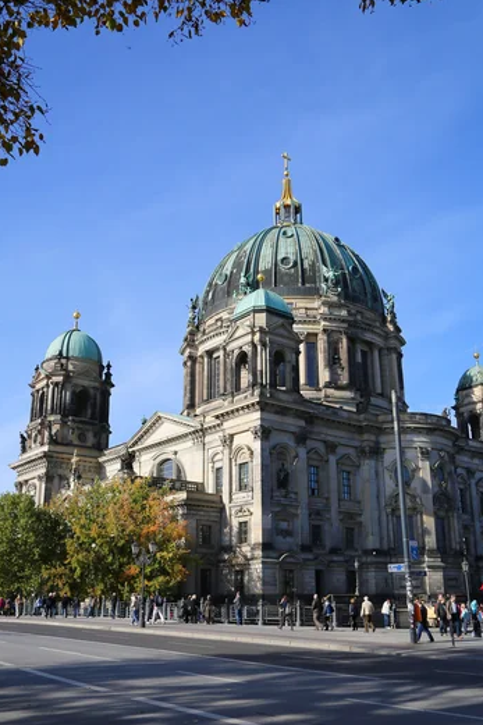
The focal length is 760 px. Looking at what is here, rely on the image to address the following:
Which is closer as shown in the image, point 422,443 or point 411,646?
point 411,646

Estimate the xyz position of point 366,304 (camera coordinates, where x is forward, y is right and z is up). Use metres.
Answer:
(72.78, 12.05, 5.62)

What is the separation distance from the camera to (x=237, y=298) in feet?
225

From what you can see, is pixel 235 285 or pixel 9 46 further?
pixel 235 285

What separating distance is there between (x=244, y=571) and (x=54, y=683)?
3726cm

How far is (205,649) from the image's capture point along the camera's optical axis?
24.6 meters

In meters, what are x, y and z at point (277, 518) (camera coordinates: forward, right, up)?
(52.11, 2.49, -10.72)

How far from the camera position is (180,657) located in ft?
69.0

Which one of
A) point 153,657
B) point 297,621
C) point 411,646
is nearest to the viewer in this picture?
point 153,657

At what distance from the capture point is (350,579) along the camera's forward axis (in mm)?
56473

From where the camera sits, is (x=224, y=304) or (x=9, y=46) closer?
(x=9, y=46)

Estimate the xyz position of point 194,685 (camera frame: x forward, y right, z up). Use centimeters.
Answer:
(1483, -92, -631)

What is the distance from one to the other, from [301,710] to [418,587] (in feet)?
158

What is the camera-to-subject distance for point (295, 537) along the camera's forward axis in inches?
2086

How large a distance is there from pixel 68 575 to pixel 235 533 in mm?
12828

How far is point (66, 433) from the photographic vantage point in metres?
74.1

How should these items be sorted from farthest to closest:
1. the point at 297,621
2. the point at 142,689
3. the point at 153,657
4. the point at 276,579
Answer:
the point at 276,579
the point at 297,621
the point at 153,657
the point at 142,689

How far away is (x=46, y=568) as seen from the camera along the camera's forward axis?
2260 inches

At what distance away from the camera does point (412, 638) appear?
1064 inches

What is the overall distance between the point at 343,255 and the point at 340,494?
26.0 metres

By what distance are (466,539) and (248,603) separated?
2565cm

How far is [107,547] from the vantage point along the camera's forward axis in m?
49.8

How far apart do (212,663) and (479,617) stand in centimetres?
2209
